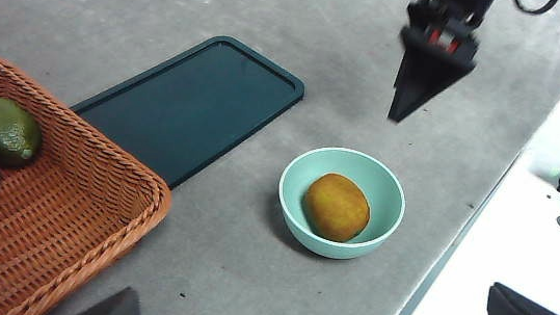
(1) Compute the lateral displacement of the golden oval fruit from the center of the fingertips. Answer in a sentence.
Solution: The lateral offset of the golden oval fruit from the gripper fingertips is 0.019 meters to the right.
(2) Where does the green fruit sit, left or right, with respect to the gripper? Answer in a sentence.
Solution: With respect to the fingers, the green fruit is located on the left.
(3) What forward distance along the approach axis separates the fingertips from the green fruit? Answer in a sentence.
Solution: Only counting the approach direction, the green fruit is forward of the fingertip plane by 0.316 meters.
